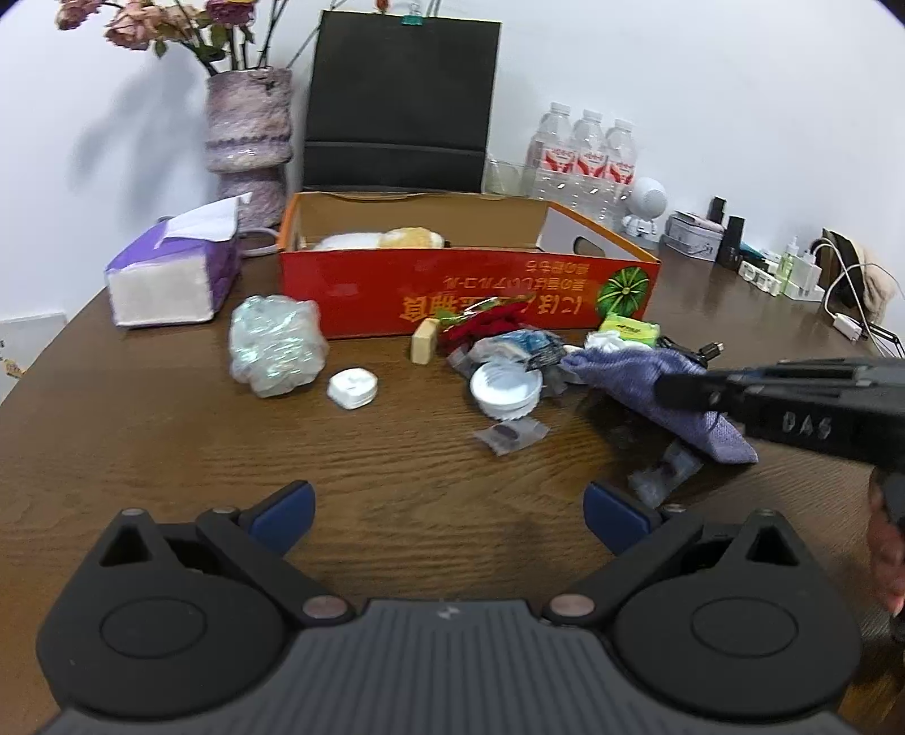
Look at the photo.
**Answer false or true: the tan block near column 425, row 341 is to the right of the purple tissue pack. Answer in JSON.**
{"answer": "true"}

**If I poke the purple tissue pack on its left side, will it slide toward the centre of the photo? Answer in JSON.**
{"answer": "yes"}

